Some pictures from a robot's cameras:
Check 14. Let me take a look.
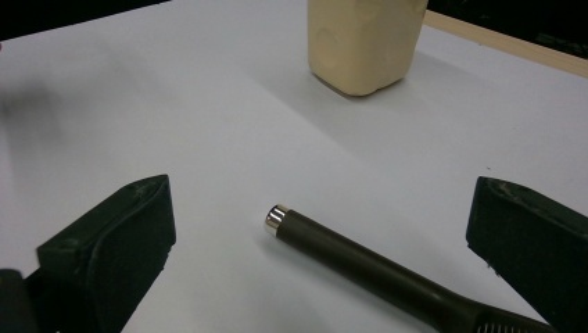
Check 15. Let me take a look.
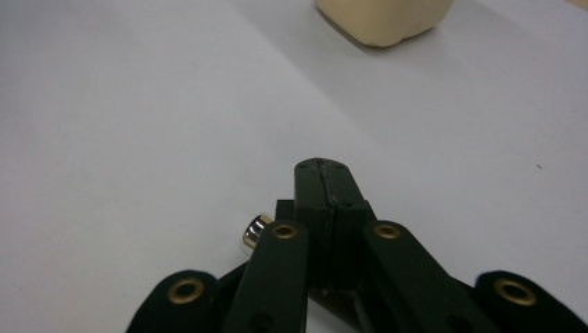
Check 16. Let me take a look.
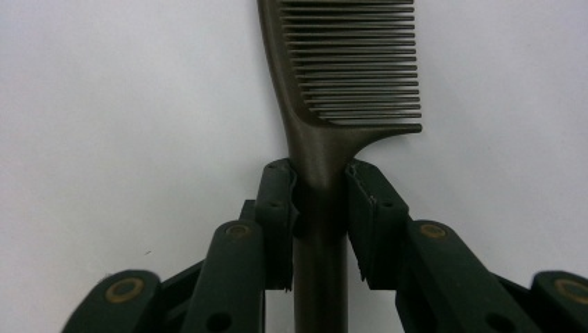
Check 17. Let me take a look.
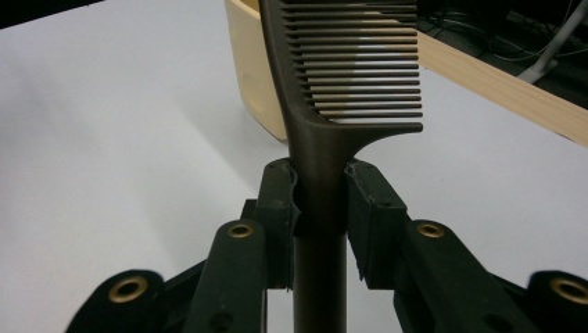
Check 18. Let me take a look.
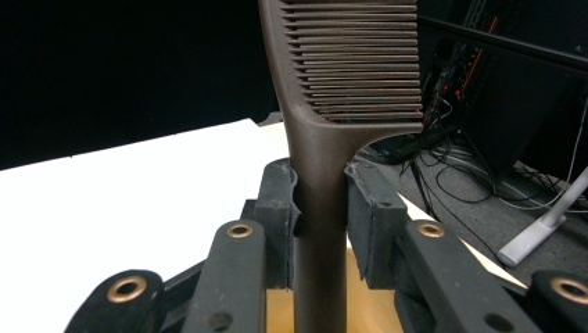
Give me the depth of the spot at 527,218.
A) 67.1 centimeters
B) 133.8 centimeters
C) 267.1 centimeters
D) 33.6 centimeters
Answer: B)
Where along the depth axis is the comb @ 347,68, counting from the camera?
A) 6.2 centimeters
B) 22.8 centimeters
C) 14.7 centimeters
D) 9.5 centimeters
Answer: D)
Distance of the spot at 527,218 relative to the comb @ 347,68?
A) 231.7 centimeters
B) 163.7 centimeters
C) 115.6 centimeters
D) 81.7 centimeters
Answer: B)
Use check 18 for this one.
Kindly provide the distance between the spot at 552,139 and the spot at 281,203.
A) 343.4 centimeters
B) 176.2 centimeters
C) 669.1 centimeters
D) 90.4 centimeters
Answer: B)
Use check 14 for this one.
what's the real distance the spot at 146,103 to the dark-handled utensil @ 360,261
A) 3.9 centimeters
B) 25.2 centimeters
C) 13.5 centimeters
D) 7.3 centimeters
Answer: B)
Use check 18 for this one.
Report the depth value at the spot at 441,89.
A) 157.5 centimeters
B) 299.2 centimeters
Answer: A)
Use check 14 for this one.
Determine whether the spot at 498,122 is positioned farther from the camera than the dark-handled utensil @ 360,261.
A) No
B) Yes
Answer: B)
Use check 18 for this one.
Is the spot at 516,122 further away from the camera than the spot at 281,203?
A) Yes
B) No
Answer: A)
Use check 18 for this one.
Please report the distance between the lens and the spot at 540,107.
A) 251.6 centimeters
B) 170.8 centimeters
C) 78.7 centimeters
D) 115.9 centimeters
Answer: D)
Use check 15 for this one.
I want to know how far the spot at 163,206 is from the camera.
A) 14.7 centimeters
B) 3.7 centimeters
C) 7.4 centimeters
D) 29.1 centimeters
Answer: A)
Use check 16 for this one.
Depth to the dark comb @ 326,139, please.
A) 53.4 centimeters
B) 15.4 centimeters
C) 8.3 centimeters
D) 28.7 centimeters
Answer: C)
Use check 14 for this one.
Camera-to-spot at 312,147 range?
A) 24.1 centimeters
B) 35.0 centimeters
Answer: A)
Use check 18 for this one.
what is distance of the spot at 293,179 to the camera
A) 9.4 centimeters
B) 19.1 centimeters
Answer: A)
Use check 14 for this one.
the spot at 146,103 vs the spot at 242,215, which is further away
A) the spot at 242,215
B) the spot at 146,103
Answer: B)
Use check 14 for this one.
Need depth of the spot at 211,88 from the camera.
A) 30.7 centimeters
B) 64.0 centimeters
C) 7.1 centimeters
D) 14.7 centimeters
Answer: A)
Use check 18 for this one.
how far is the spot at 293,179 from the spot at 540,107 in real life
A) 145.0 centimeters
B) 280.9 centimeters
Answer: A)
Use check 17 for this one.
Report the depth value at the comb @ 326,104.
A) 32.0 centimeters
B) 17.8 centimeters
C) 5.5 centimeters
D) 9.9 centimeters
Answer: D)
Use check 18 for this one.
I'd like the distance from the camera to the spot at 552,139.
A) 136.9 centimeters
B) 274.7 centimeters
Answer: A)
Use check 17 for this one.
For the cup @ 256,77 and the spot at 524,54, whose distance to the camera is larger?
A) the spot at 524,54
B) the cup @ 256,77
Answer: A)
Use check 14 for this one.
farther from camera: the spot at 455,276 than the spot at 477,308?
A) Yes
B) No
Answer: A)
